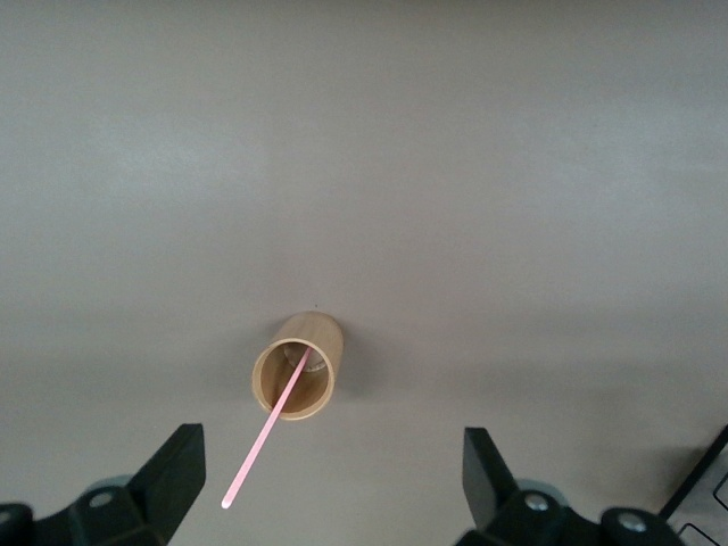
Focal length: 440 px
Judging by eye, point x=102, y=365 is 54.7 centimetres from the camera.
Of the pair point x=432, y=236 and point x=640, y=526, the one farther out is point x=432, y=236.
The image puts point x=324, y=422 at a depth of 55.3 centimetres.
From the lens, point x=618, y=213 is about 50.9 centimetres away.
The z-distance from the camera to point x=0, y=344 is 54.5 centimetres.
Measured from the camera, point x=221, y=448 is 56.1 centimetres away.
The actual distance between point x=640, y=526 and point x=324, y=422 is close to 49.2 centimetres.
